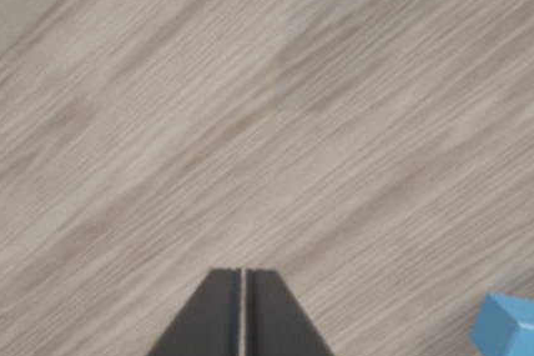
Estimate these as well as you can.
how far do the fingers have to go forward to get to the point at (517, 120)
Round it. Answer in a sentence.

For the fingertips to be even with the point at (517, 120), the arm must advance 7 centimeters.

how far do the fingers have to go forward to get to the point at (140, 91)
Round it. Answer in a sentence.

For the fingertips to be even with the point at (140, 91), the arm must advance 6 centimeters.

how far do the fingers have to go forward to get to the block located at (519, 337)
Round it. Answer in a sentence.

For the fingertips to be even with the block located at (519, 337), the arm must advance 4 centimeters.

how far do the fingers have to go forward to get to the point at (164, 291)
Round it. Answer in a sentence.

For the fingertips to be even with the point at (164, 291), the arm must advance 6 centimeters.

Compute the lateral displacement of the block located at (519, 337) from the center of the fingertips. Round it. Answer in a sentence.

The arm's lateral step to align the jaws with the block located at (519, 337) is 11 centimeters to the right.

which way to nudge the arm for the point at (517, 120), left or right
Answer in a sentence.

To center on the point at (517, 120), the arm must translate right.

